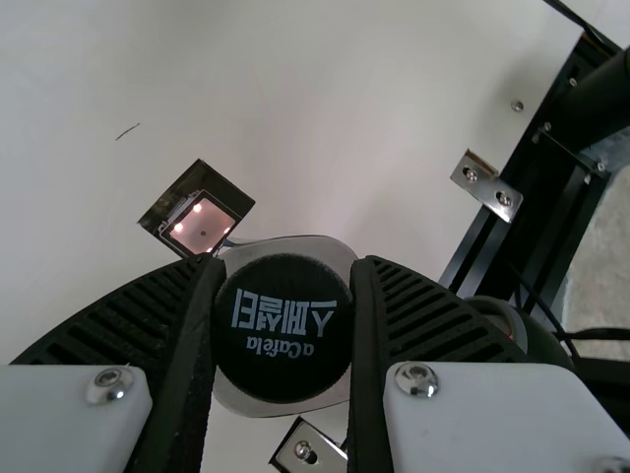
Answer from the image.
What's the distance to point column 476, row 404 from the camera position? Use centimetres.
6.3 cm

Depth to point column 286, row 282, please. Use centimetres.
10.4 cm

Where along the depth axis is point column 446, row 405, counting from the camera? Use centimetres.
6.3 cm

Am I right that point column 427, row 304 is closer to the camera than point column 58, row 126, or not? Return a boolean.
True

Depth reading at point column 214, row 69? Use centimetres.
33.0 cm

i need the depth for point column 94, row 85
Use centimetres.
30.7 cm

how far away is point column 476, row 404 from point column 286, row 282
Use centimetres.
5.5 cm

